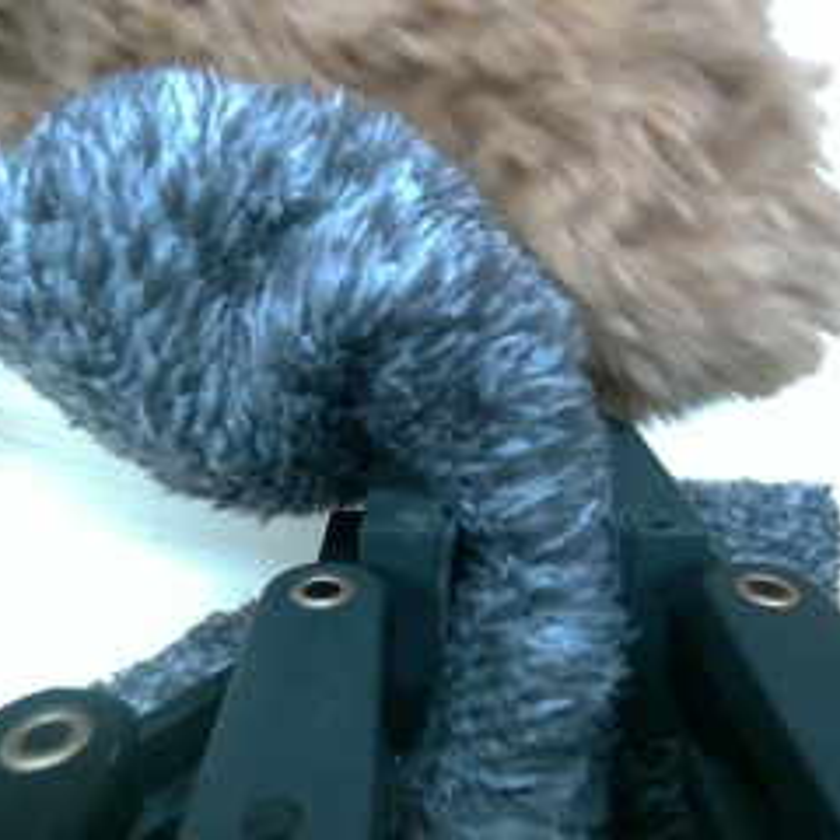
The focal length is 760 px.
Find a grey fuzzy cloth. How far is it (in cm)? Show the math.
Location: (229, 264)
Endpoints: (78, 94), (612, 706)
Size in pixels = sqrt((612 - 78)**2 + (706 - 94)**2) = 812 px
Actual size ~ 8.3 cm
Depth = focal length * actual size / size in pixels = 760 * 8.3 / 812 = 7.8 cm
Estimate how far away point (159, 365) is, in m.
0.080
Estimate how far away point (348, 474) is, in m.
0.092
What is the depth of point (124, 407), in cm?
8.3
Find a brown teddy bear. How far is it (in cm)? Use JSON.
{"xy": [621, 113], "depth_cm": 8.7}
